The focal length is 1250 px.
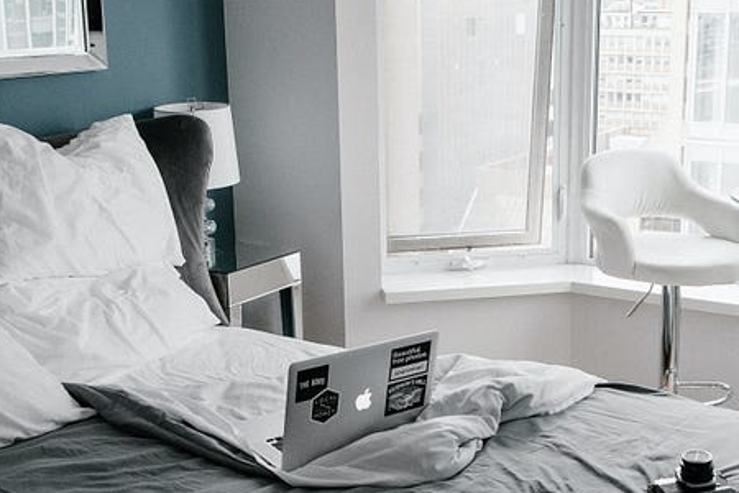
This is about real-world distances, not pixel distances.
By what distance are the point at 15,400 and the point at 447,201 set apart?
228 cm

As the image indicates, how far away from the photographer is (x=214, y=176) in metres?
4.14

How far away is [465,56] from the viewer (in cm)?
472

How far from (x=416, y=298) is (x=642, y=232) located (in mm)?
858

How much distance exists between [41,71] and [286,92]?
0.92 m

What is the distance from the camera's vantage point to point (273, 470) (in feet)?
8.73

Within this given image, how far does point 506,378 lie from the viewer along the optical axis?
301 cm

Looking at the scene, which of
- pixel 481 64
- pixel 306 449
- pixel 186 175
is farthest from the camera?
pixel 481 64

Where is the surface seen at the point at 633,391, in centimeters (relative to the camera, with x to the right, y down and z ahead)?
(68, 38, 318)

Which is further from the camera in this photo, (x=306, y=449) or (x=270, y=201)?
(x=270, y=201)

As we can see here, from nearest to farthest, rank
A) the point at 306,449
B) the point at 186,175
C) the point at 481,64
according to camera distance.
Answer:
the point at 306,449 < the point at 186,175 < the point at 481,64

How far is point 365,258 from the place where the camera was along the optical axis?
14.9 feet

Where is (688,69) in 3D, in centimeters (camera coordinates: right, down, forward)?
(122, -68, 472)

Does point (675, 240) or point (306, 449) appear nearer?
point (306, 449)

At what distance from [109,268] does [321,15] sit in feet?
4.36

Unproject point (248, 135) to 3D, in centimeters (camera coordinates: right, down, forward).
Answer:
(-44, -40, 465)

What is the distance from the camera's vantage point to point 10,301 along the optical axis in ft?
10.7

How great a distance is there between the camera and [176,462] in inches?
109

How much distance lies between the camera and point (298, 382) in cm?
256

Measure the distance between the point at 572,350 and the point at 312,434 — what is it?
2.35 m

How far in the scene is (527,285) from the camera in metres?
4.70

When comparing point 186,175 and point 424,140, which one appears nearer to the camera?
point 186,175

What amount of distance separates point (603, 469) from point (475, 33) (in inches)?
95.7
